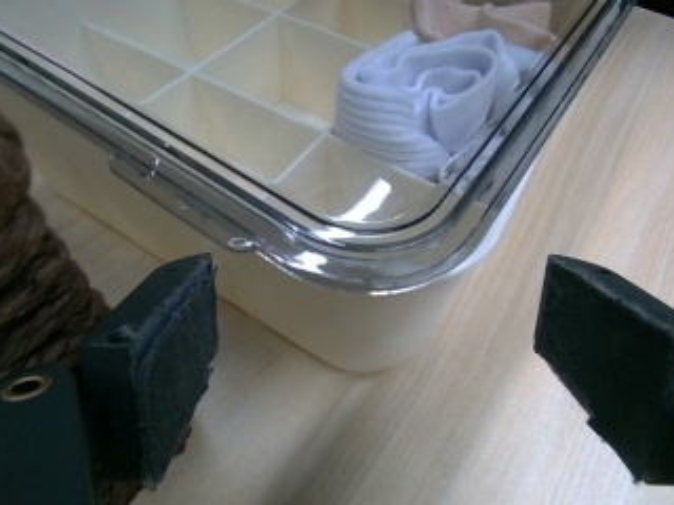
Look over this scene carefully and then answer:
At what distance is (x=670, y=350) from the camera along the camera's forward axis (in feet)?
0.21

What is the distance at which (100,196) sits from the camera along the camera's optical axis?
6.88 inches

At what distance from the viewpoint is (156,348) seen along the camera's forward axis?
64mm

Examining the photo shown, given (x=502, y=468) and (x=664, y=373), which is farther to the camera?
(x=502, y=468)

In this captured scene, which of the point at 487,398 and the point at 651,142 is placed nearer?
the point at 487,398

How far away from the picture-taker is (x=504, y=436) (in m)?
0.15

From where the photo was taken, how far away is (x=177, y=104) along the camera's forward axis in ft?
0.58

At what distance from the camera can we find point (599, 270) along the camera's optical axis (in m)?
0.09

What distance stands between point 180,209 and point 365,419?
92 mm

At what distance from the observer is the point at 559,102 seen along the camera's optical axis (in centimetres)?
14.4

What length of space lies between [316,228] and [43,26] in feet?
0.54

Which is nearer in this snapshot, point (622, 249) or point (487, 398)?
point (487, 398)

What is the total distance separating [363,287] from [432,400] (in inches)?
3.15

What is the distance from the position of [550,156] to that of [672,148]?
0.238ft

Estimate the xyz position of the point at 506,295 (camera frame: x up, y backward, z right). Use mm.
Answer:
(-18, -186, 69)

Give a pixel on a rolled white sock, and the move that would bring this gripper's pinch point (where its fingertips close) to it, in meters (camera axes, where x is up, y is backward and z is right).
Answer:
(424, 89), offset (0.062, -0.039, 0.020)

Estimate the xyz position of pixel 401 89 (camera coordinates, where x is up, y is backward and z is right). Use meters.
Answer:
(0.053, -0.148, 0.021)

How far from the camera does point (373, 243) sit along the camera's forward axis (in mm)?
103
